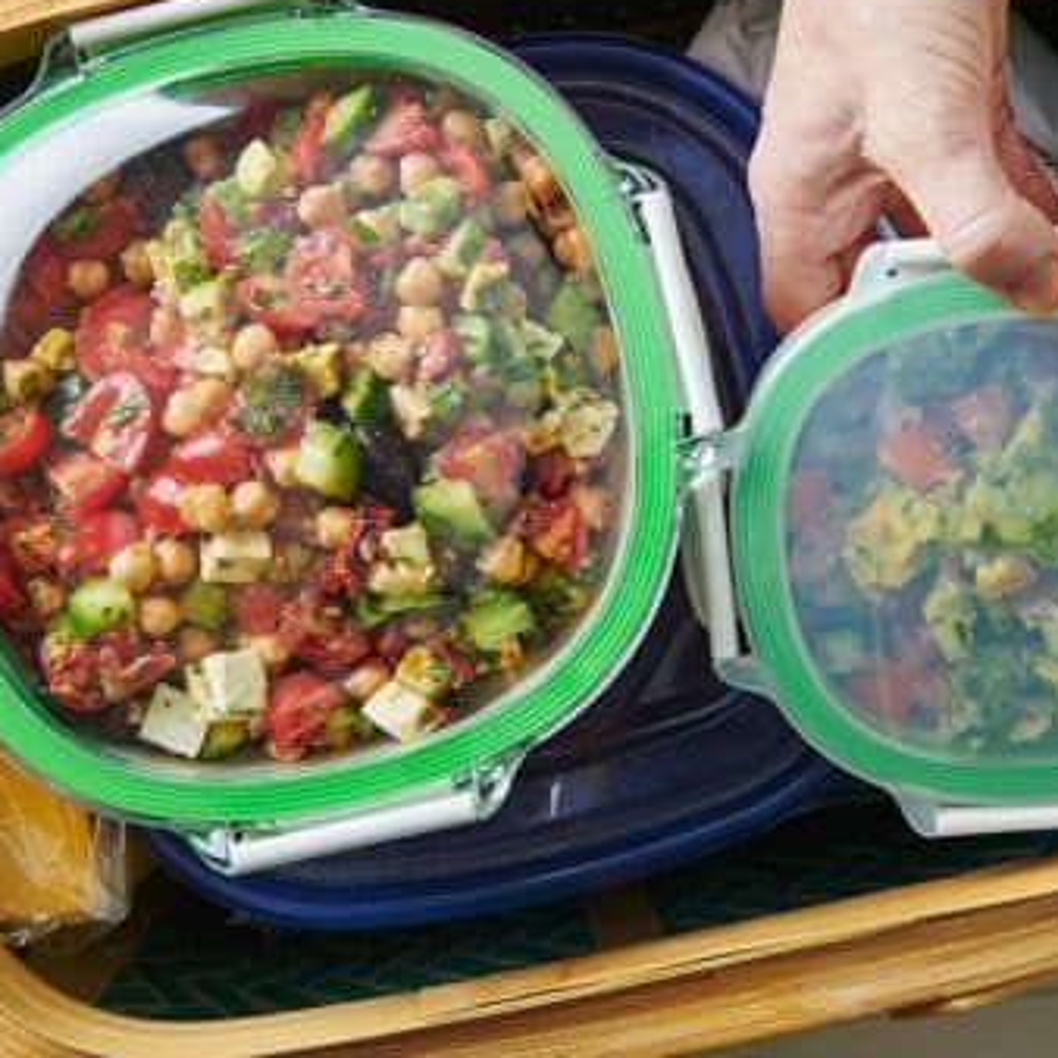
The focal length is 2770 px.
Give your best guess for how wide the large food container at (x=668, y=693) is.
22.5 cm
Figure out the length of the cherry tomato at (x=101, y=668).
3.2 cm
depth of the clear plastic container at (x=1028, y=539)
67.6 cm
